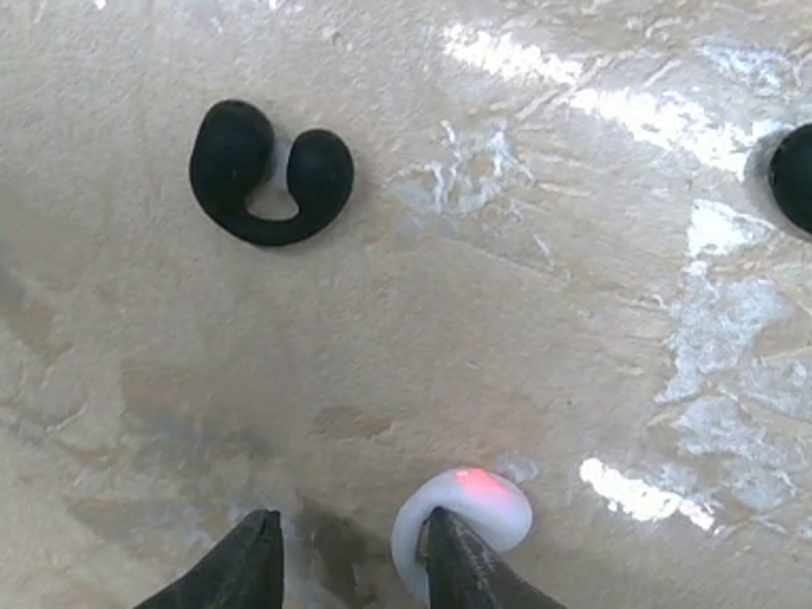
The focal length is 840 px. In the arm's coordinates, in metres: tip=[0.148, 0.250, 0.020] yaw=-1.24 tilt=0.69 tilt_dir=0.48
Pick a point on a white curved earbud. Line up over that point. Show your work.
White curved earbud: at (475, 493)
Where the gripper would land: (363, 511)
Error right in the picture ~ 0.022 m
Error up in the picture ~ 0.005 m
Picture right, in the arm's axes = (cos(yaw), sin(yaw)) = (cos(-1.24), sin(-1.24)) = (0.325, -0.946)
Picture up, in the arm's axes = (-sin(yaw), cos(yaw)) = (0.946, 0.325)
Move = error right * picture right + error up * picture up = 0.022 * (0.325, -0.946) + 0.005 * (0.946, 0.325) = (0.012, -0.019) m
Target = tip + move = (0.148, 0.250) + (0.012, -0.019) = (0.160, 0.231) m
Length of the move = sqrt(0.012**2 + (-0.019)**2) = 0.022 m
Already lined up (within 0.02 m)? 0.022 >= 0.02, so no
